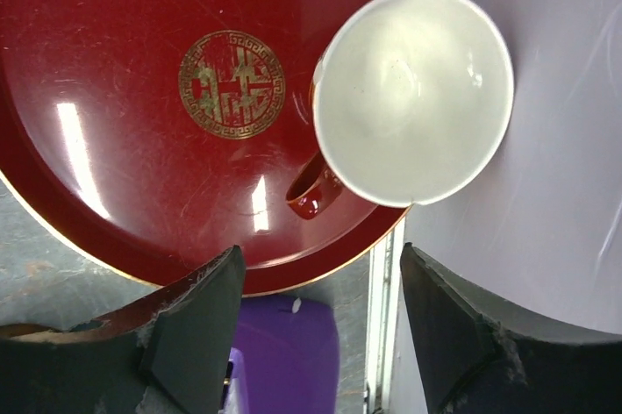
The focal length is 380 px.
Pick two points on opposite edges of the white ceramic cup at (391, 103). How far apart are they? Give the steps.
Actual size: about 10.3 cm
Edge pixels: (312, 103), (511, 103)
Apparent size = 511 - 312 = 199 px
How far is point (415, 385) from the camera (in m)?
0.352
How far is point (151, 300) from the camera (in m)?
0.092
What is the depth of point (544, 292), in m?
0.179
